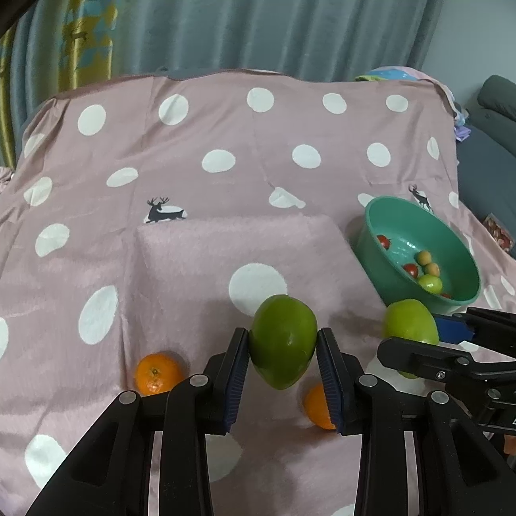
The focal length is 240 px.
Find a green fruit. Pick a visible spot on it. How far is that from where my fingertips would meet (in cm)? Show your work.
Where the fingertips would meet: at (283, 334), depth: about 13.1 cm
Green fruit: at (282, 341), depth: about 10.6 cm
Ahead = object depth - fingertip depth = 10.6 - 13.1 = -2.5 cm
Right of the fingertips: about 0.0 cm
Down from the fingertips: about -0.4 cm
Straight-line distance = sqrt(ahead^2 + right^2 + down^2) = sqrt((-2.5)^2 + 0.0^2 + (-0.4)^2) = 2.5 cm
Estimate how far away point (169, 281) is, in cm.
26.4
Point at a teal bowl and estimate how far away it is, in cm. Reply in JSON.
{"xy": [410, 228], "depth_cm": 38.8}
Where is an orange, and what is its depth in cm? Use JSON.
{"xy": [157, 373], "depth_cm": 17.1}
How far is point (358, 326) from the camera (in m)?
0.266
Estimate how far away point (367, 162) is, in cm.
55.7
